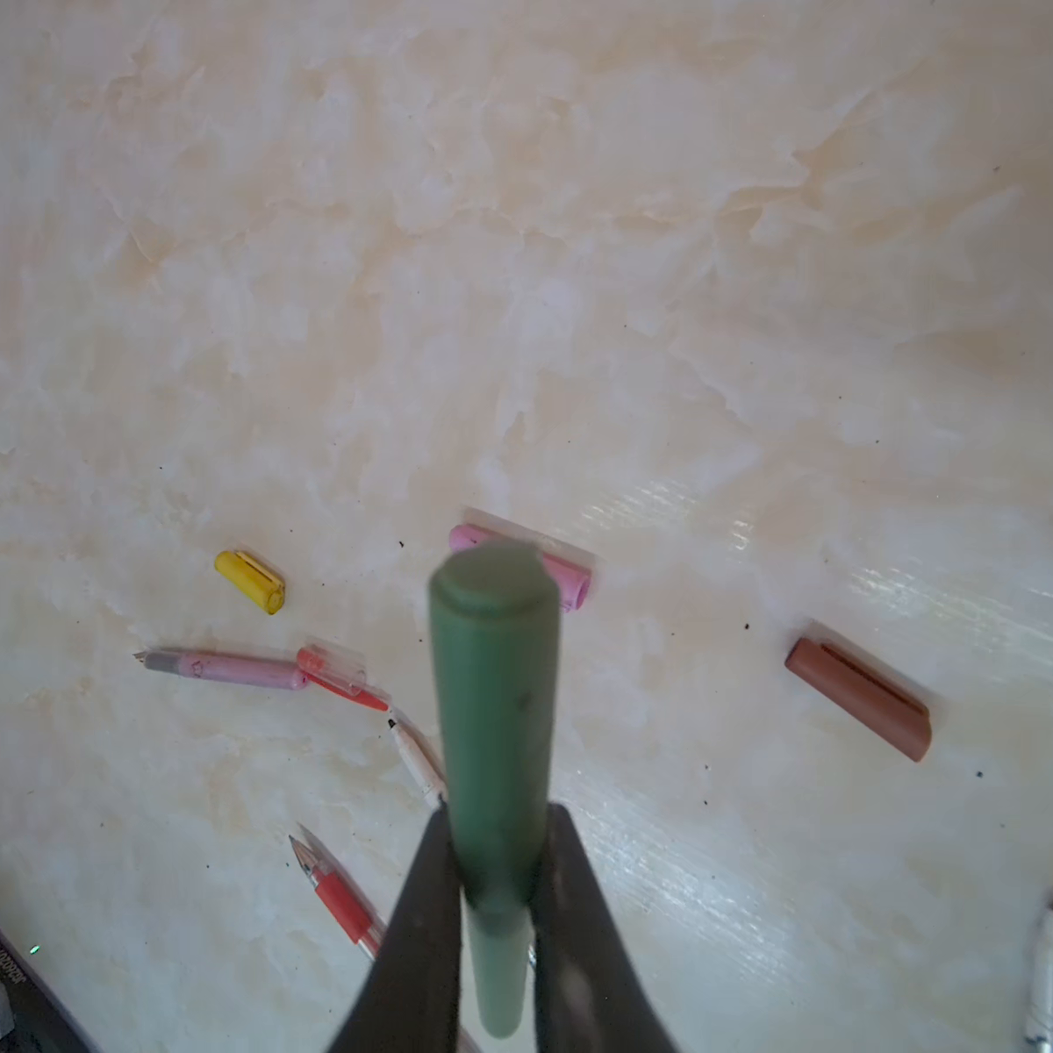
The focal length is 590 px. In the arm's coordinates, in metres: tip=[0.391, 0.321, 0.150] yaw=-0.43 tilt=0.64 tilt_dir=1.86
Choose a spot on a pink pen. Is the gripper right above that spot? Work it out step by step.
Pink pen: pixel (577, 576)
Going straight down, the gripper lands at: (650, 646)
Error right in the image ≈ -0.024 m
Error up in the image ≈ 0.024 m
Image right, in the arm's axes = (cos(yaw), sin(yaw)) = (cos(-0.43), sin(-0.43)) = (0.909, -0.417)
Image up, in the arm's axes = (-sin(yaw), cos(yaw)) = (0.417, 0.909)
Move = error right · image right + error up · image up = -0.024 · (0.909, -0.417) + 0.024 · (0.417, 0.909) = (-0.012, 0.032) m
Goal = tip + move = (0.391, 0.321) + (-0.012, 0.032) = (0.379, 0.353) m
Distance to move = √((-0.012)² + 0.032²) = 0.034 m
Lined up (within 0.02 m)? 0.034 ≥ 0.02, so no
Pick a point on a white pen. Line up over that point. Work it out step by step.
White pen: pixel (1051, 959)
Going straight down, the gripper lands at: (650, 646)
Error right in the image ≈ 0.111 m
Error up in the image ≈ -0.072 m
Image right, in the arm's axes = (cos(yaw), sin(yaw)) = (cos(-0.43), sin(-0.43)) = (0.909, -0.417)
Image up, in the arm's axes = (-sin(yaw), cos(yaw)) = (0.417, 0.909)
Move = error right · image right + error up · image up = 0.111 · (0.909, -0.417) + (-0.072) · (0.417, 0.909) = (0.071, -0.112) m
Goal = tip + move = (0.391, 0.321) + (0.071, -0.112) = (0.462, 0.209) m
Distance to move = √(0.071² + (-0.112)²) = 0.133 m
Already lined up (within 0.02 m)? 0.133 ≥ 0.02, so no
